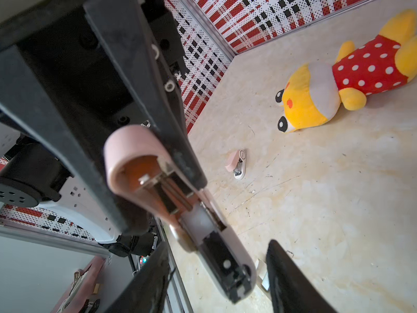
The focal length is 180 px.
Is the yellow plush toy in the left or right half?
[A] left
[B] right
B
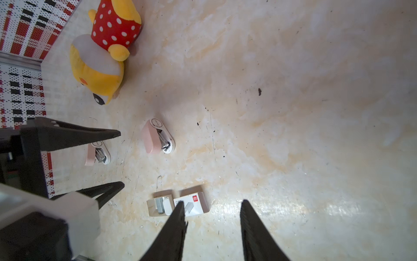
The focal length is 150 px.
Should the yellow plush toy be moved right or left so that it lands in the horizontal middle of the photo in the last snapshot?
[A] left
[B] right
B
